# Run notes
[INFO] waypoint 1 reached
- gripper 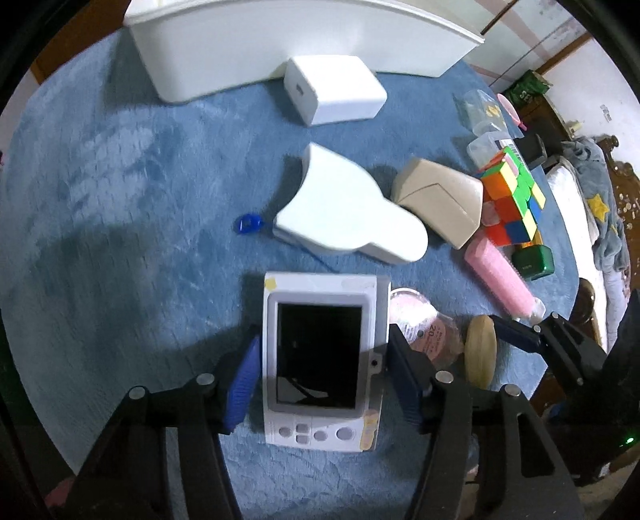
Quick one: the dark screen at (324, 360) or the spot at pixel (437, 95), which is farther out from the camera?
The spot at pixel (437, 95)
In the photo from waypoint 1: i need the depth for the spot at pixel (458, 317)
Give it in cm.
16.0 cm
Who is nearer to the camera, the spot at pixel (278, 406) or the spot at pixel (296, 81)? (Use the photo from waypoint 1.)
The spot at pixel (278, 406)
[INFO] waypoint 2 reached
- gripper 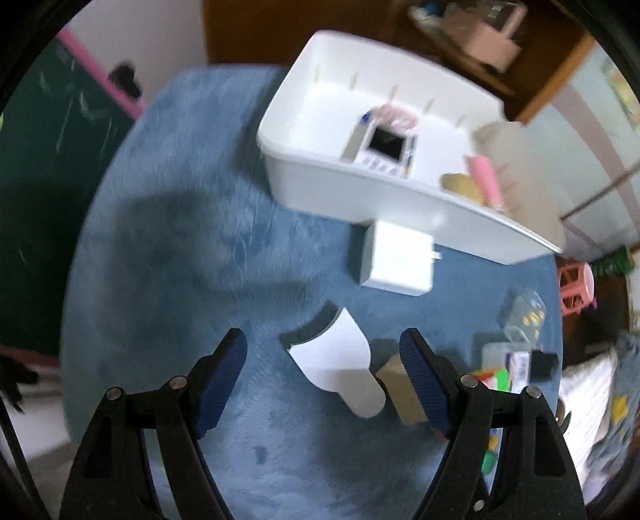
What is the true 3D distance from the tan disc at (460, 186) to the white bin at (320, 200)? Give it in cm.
18.3 cm
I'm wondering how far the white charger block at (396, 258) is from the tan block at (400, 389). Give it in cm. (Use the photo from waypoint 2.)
10.3 cm
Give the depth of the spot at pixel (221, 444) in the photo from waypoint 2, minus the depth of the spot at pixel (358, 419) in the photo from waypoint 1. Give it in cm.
5.0 cm
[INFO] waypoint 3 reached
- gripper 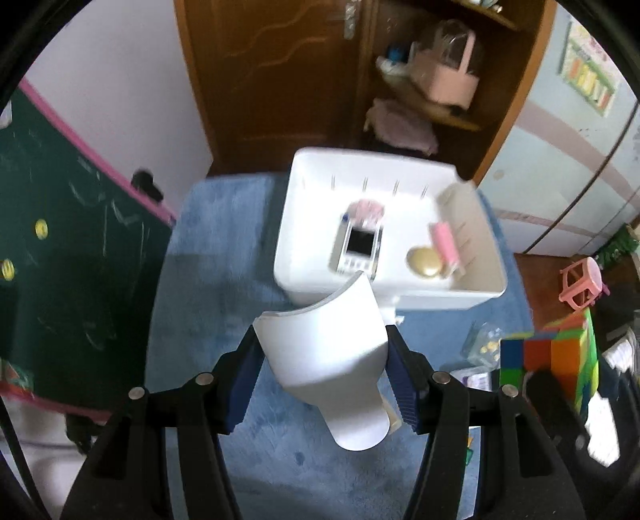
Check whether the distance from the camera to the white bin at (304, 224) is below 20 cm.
No
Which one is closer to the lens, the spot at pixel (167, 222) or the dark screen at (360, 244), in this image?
The dark screen at (360, 244)
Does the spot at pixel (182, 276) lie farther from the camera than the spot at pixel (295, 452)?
Yes
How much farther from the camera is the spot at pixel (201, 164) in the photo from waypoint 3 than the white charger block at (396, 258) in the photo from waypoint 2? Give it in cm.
105.0 cm
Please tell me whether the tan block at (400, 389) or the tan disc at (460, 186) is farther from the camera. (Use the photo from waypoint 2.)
The tan disc
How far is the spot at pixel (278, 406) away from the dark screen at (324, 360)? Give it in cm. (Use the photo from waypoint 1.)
3.2 cm
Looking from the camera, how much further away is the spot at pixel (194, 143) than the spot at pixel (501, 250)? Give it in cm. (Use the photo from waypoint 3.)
70.6 cm
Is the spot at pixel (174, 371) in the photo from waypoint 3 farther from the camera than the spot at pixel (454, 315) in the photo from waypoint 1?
Yes
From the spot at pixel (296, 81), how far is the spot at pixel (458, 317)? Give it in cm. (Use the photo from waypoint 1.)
21.5 cm
